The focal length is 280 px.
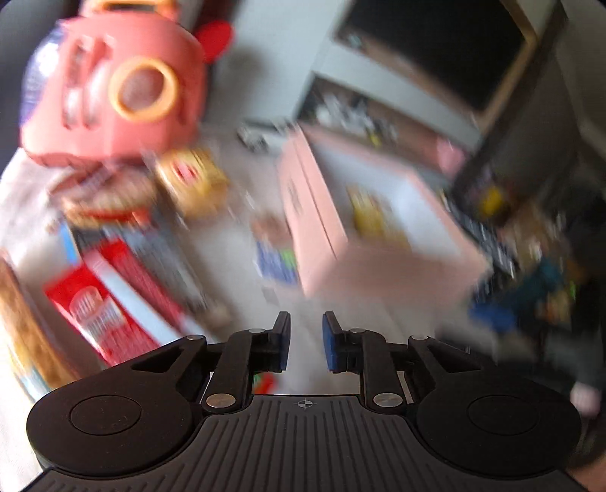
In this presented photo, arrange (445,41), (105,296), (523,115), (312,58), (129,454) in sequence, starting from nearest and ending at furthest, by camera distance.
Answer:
(129,454) < (105,296) < (312,58) < (445,41) < (523,115)

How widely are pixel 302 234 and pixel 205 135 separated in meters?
0.223

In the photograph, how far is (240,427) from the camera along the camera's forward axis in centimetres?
5.1

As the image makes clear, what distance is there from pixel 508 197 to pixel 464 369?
4.071m

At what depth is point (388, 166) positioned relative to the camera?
0.398 metres

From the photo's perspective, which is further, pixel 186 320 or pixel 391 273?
pixel 391 273

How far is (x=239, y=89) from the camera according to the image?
3.935ft

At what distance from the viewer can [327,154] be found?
0.369 m

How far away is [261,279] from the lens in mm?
226

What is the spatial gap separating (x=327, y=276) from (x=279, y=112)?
1.367m

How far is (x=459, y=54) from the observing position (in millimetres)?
1459

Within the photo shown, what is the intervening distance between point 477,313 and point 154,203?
339 mm

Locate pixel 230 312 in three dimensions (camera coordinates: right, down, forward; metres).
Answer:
(-0.052, 0.044, 0.193)

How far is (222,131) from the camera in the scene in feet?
1.275

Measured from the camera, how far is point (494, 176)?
9.084 ft

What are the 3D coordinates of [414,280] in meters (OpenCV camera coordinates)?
(0.107, 0.029, 0.259)

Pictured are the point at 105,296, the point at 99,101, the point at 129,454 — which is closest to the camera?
the point at 129,454

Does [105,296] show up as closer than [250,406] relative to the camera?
No

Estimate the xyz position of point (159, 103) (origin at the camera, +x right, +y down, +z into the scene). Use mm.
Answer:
(-130, -132, 207)

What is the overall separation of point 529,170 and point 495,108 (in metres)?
1.696

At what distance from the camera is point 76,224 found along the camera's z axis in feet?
0.504

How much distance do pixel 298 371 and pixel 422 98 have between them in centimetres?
195.3

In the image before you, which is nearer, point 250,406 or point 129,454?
point 129,454
